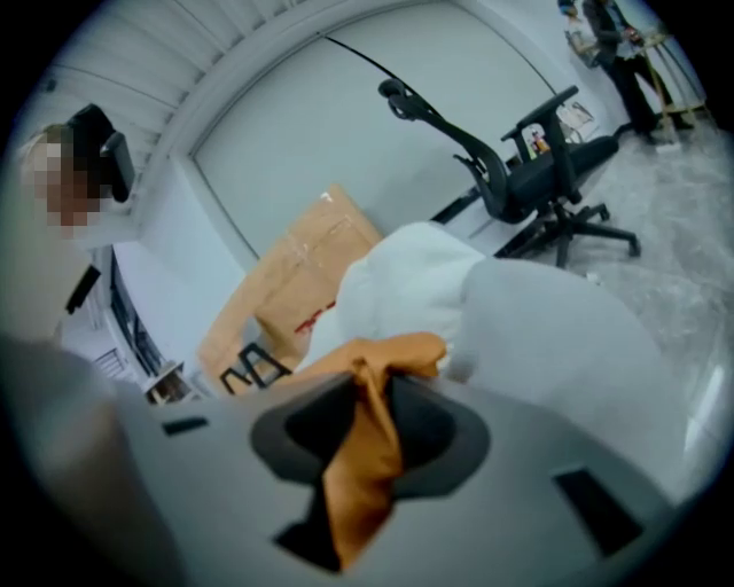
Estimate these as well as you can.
- What's the distance from my viewpoint to the surface at x=477, y=195, in cm? Digits only.
= 103.6
- brown cardboard box visible?
= Yes
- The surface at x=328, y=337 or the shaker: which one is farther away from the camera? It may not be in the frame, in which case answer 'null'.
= null
